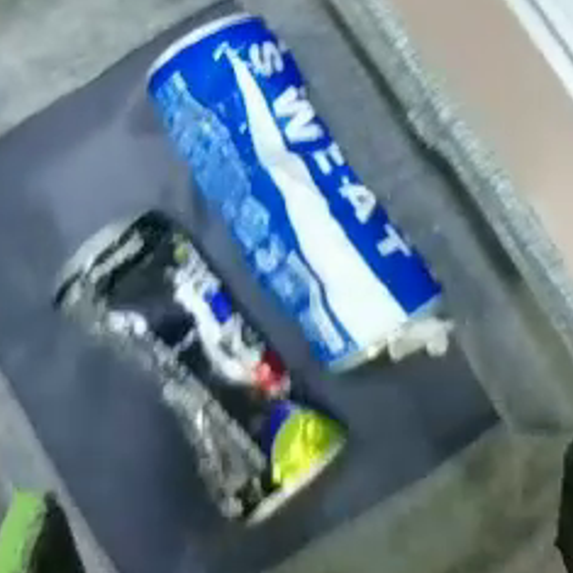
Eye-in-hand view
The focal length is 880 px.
Could a parallel gripper set to 7 centimetres close around the blue can at (327, 254)?
Yes.
The blue can at (327, 254): how long? Reply in plain English.
End to end, the blue can at (327, 254) spans about 12.9 centimetres.
Checking: how far is the crushed dark can at (142, 291) from my camera right now? Reply in plain English.
From the lens, the crushed dark can at (142, 291) is about 29.8 centimetres away.
What is the distance between the camera and the blue can at (327, 254)? Reply in plain English.
From the look of it, the blue can at (327, 254) is 28.6 centimetres from the camera.
